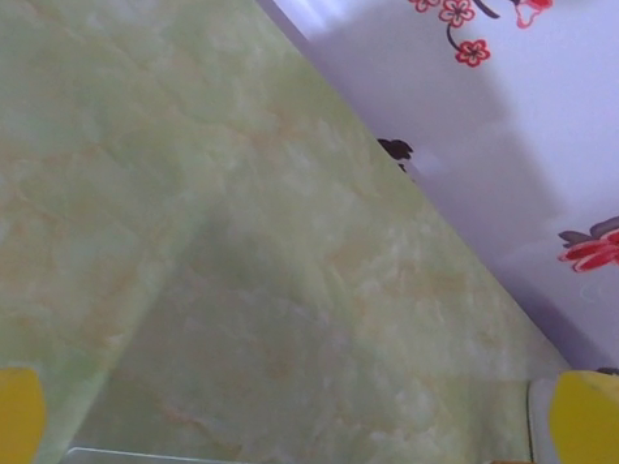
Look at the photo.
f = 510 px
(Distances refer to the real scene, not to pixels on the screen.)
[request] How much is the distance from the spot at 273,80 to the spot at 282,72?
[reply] Somewhere around 1.2cm.
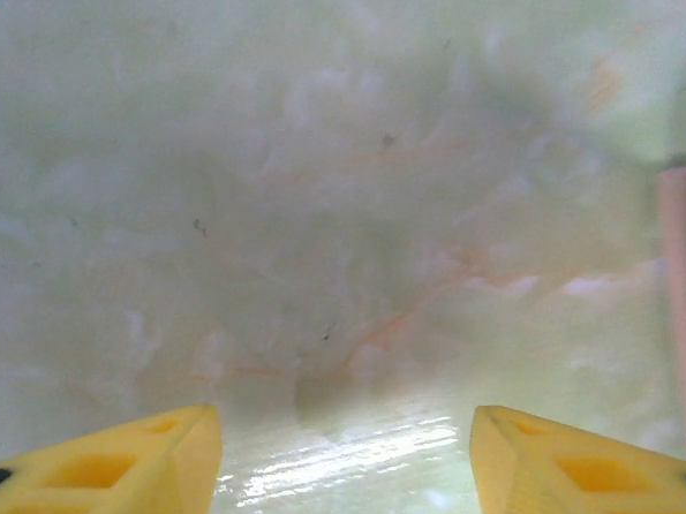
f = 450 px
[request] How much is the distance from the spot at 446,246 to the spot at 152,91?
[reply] Somewhere around 8.4cm.
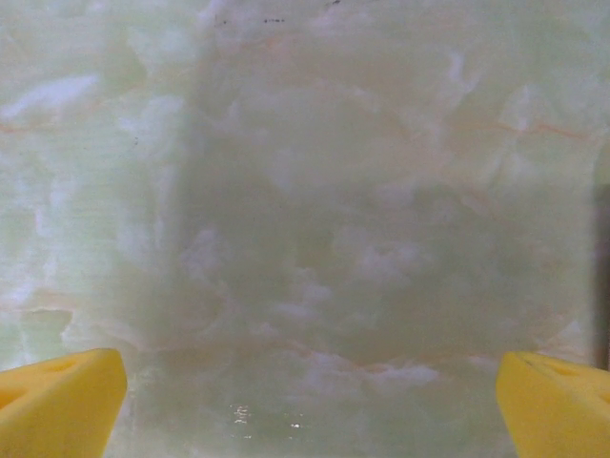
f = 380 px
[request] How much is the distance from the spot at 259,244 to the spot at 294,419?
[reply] Somewhere around 4.9cm.
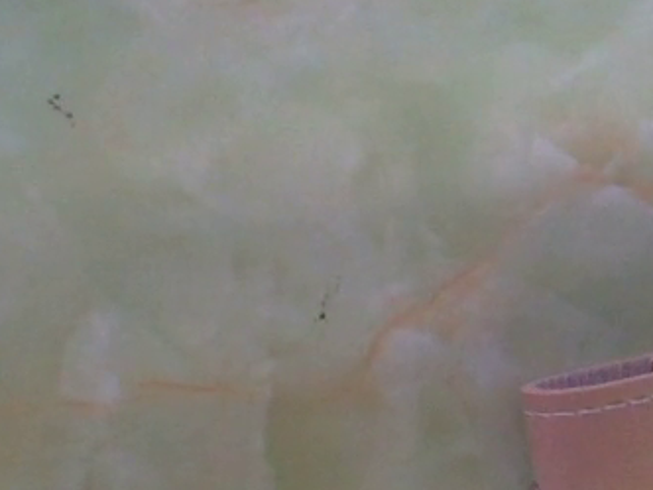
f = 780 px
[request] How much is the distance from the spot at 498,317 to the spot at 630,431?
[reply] Somewhere around 2.3cm.
